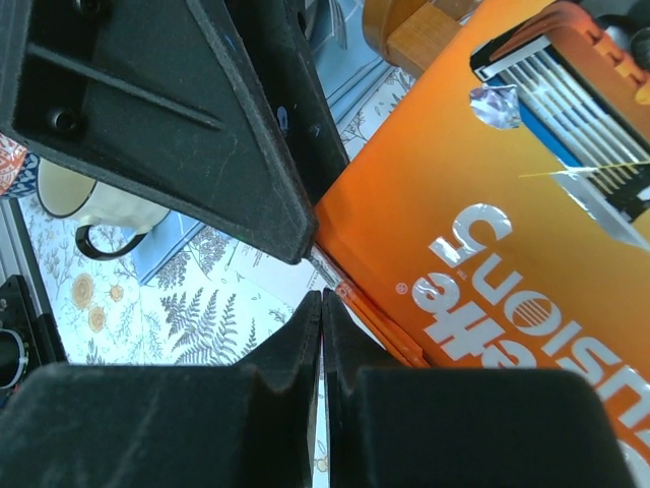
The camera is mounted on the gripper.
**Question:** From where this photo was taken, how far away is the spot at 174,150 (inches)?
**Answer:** About 4.0in

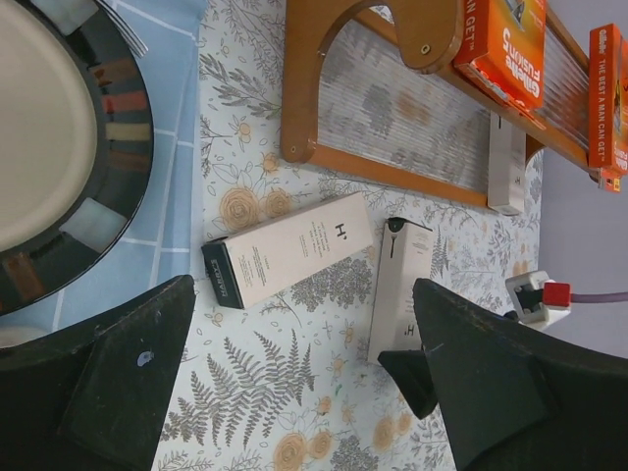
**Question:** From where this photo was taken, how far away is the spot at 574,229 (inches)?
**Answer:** About 31.6in

